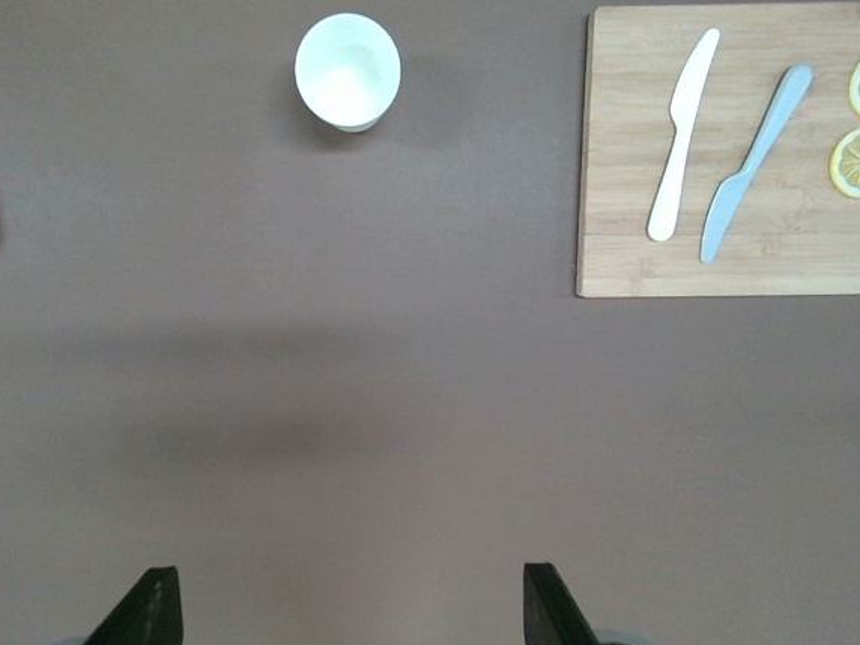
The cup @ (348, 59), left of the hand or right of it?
left
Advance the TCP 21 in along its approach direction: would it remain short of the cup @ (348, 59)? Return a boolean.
false
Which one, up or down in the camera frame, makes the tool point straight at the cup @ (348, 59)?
up
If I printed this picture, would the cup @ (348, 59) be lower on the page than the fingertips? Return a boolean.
false
